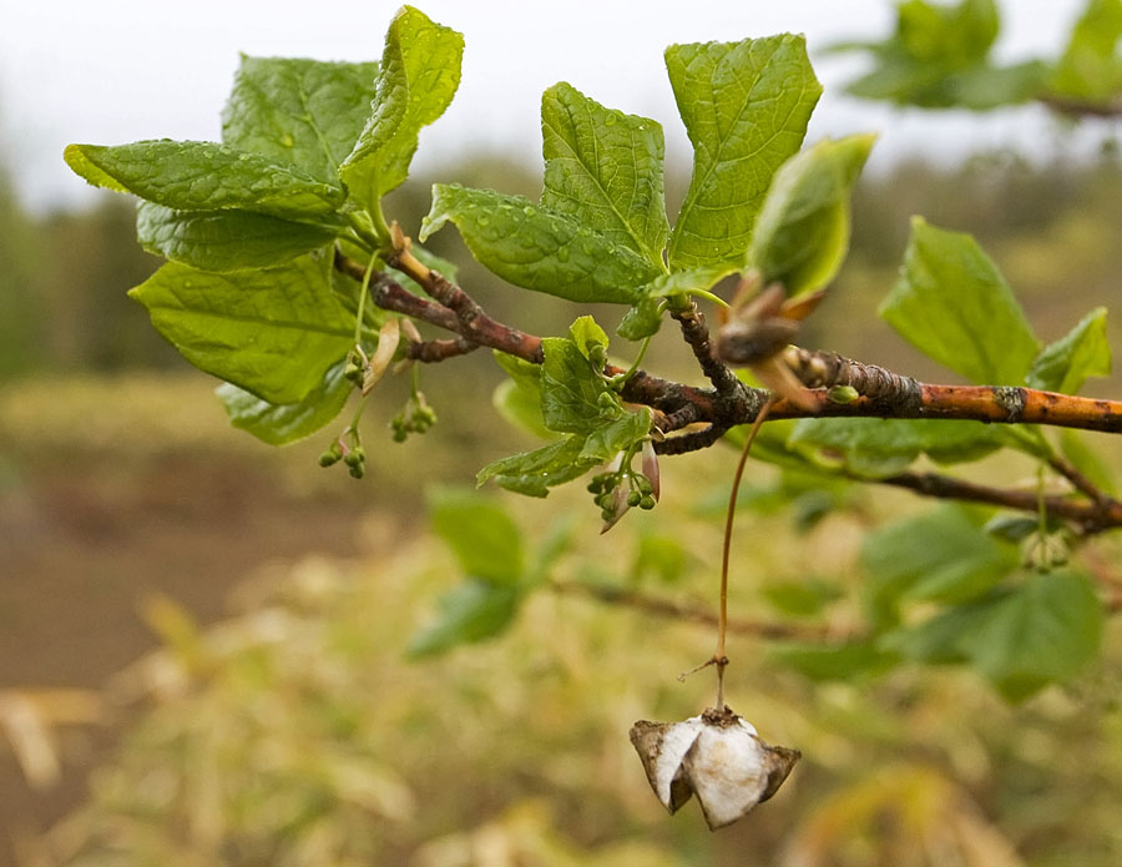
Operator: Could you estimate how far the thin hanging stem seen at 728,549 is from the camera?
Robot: Estimated at 0.18 m.
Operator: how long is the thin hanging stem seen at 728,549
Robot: About 0.04 m, I think.
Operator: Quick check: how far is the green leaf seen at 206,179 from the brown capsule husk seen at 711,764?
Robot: Around 0.08 m, point to point.
